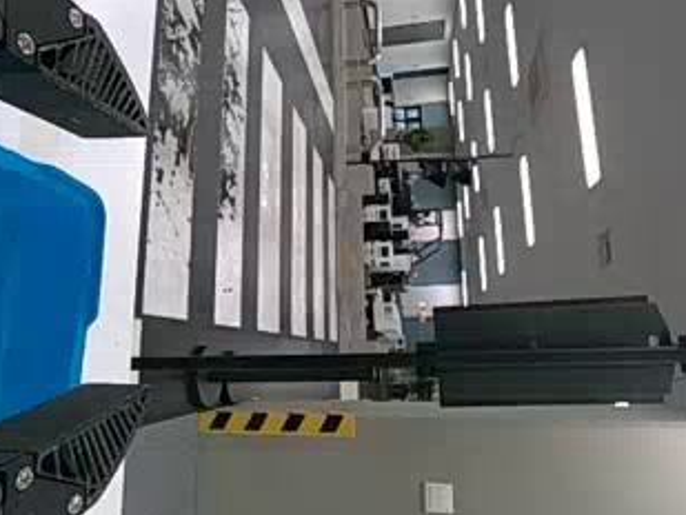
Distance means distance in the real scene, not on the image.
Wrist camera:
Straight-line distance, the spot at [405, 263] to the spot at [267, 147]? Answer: 158.3 inches
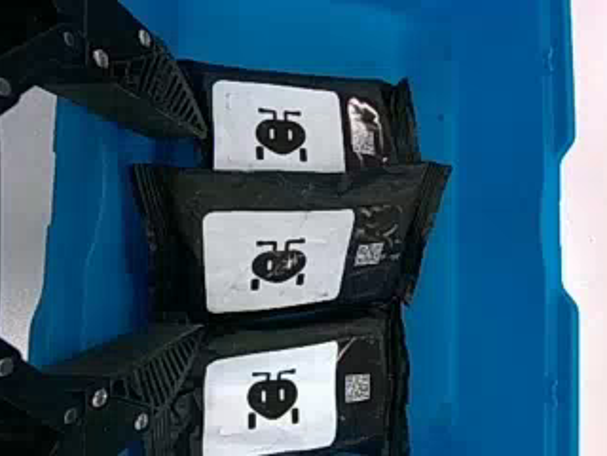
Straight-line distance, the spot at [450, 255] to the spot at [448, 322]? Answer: 1.7 inches
